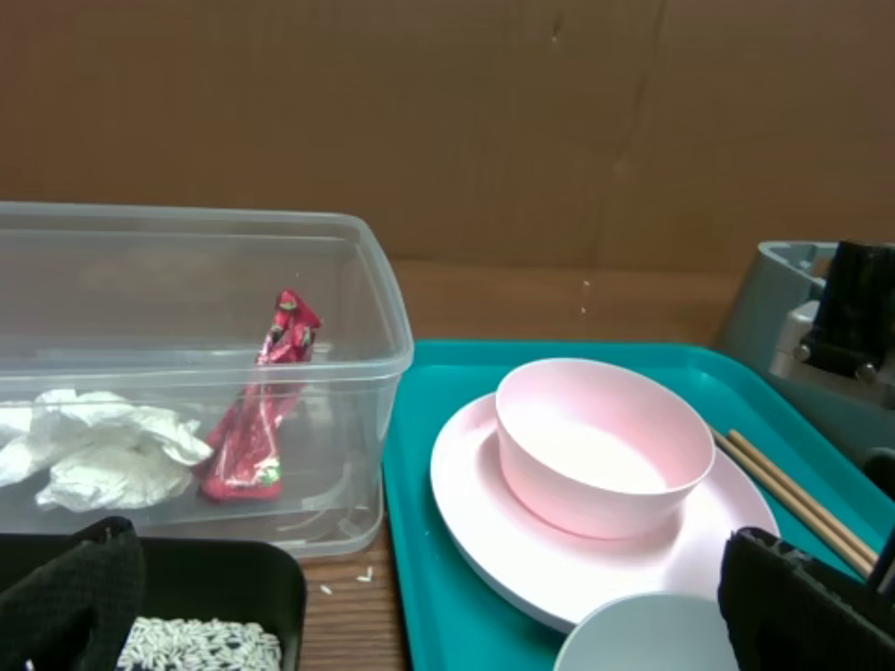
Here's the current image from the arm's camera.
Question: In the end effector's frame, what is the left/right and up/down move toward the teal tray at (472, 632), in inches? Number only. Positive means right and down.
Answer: (0.7, 6.4)

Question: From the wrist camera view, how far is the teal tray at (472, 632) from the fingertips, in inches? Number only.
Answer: 7.9

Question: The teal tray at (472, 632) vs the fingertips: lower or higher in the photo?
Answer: lower

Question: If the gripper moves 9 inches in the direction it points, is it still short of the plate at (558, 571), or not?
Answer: no

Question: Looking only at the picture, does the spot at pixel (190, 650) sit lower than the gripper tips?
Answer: yes

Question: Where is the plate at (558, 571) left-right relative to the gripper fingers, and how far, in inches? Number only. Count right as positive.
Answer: 2.4

